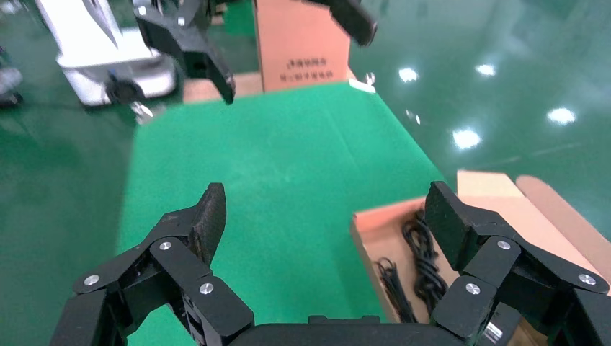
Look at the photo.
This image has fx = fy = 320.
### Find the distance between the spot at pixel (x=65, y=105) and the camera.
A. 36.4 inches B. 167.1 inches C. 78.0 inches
C. 78.0 inches

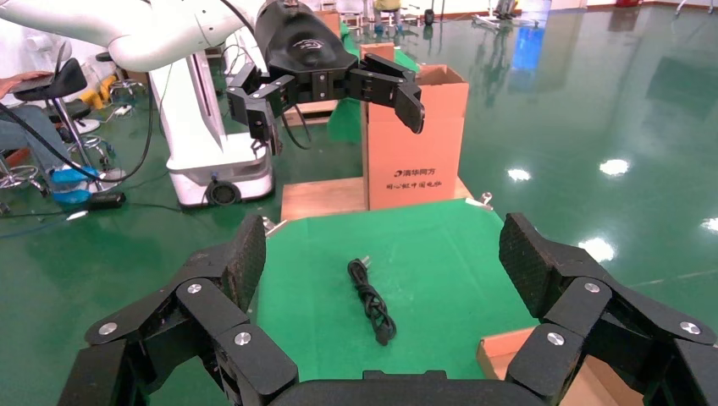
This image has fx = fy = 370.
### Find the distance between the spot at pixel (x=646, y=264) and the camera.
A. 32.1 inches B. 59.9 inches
B. 59.9 inches

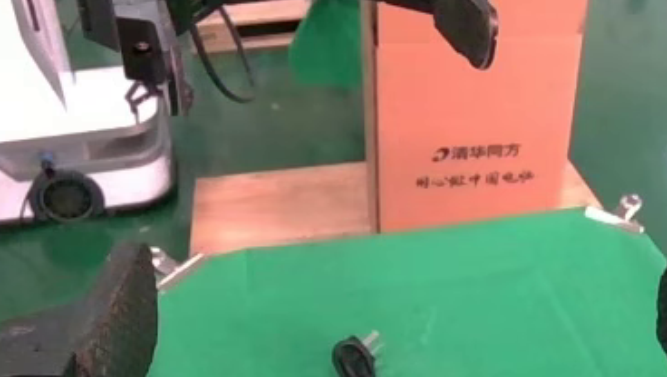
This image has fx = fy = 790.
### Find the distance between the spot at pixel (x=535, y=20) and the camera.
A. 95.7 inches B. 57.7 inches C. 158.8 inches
B. 57.7 inches

